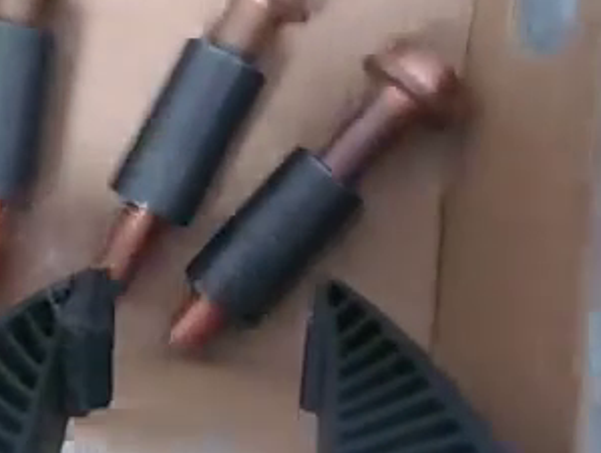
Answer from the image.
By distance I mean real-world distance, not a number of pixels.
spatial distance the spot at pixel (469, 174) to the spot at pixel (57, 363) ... 0.099 m
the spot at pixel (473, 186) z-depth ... 0.177 m
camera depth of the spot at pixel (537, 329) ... 0.141 m
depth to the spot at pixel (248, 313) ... 0.177 m
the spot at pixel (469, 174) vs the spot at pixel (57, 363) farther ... the spot at pixel (469, 174)
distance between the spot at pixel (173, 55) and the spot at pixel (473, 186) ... 0.066 m
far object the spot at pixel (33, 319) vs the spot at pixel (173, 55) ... the spot at pixel (173, 55)
